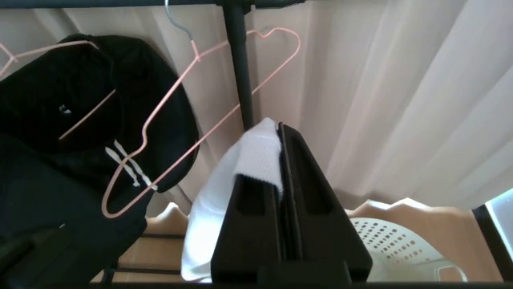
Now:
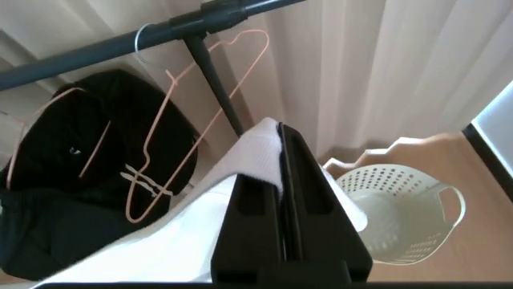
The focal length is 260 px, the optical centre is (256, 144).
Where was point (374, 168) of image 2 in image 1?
[375, 222]
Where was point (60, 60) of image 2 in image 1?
out of view
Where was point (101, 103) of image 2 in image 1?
[110, 67]
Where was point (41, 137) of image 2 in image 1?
[30, 81]
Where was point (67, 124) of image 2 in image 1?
[66, 78]
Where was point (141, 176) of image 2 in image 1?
[130, 160]
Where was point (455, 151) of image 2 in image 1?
[462, 230]
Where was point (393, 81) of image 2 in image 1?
[420, 137]
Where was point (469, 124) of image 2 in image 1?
[482, 204]
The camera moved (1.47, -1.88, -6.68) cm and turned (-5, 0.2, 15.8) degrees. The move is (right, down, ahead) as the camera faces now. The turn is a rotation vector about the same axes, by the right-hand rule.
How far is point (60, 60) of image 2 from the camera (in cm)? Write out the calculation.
Match in image 1: out of view, so can't triangulate
Depth ≈ 31.9 cm
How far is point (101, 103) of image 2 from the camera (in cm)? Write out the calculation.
Match in image 1: (110, 67)
Lens distortion: small
Corrected for the turn = (110, 67) rotated by (5, -0.2, -15.8) degrees = (86, 86)
Disparity in y = 86 - 103 = -17 px
Pixels from centre = 86 - 144 = -58 px
Depth = (focal length · move down - pixels from centre · move ahead) / disparity = (260 · (-1.88) - (-58) · (-6.68)) / (-17) = (-488.8 - 387.44) / (-17) = -876.24 / (-17) = 51.5 cm
